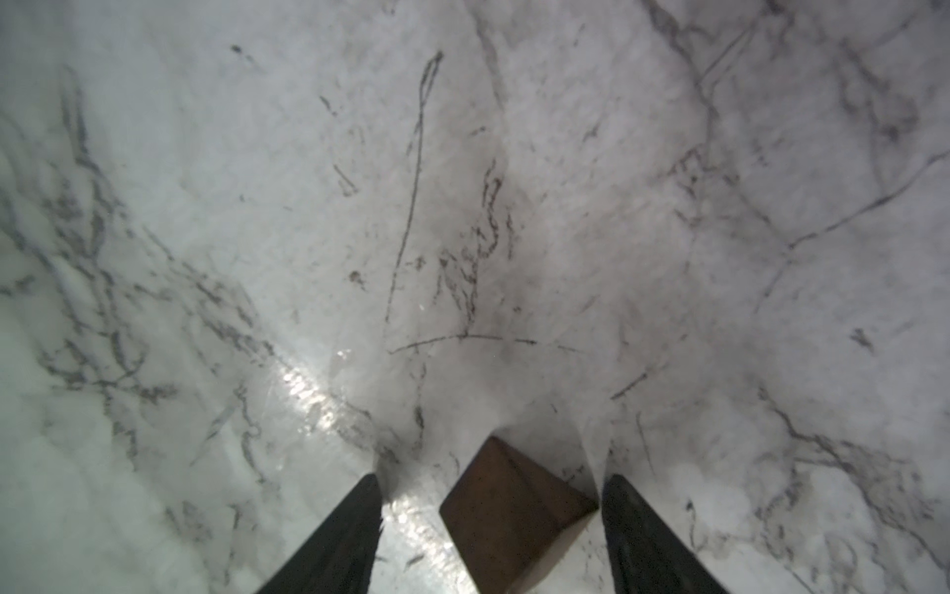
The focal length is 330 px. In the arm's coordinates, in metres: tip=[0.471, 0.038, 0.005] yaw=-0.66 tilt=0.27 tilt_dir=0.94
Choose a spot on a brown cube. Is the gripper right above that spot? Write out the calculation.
Brown cube: at (512, 512)
Going straight down, the gripper lands at: (486, 497)
Gap right in the picture ≈ 0.007 m
Gap up in the picture ≈ 0.003 m
Picture right, in the arm's axes = (cos(yaw), sin(yaw)) = (cos(-0.66), sin(-0.66)) = (0.790, -0.613)
Picture up, in the arm's axes = (-sin(yaw), cos(yaw)) = (0.613, 0.790)
Move = gap right * picture right + gap up * picture up = 0.007 * (0.790, -0.613) + 0.003 * (0.613, 0.790) = (0.007, -0.002) m
Target = tip + move = (0.471, 0.038) + (0.007, -0.002) = (0.478, 0.036) m
Distance to move = sqrt(0.007^2 + (-0.002)^2) = 0.007 m
Lined up (within 0.02 m)? 0.007 < 0.02, so yes
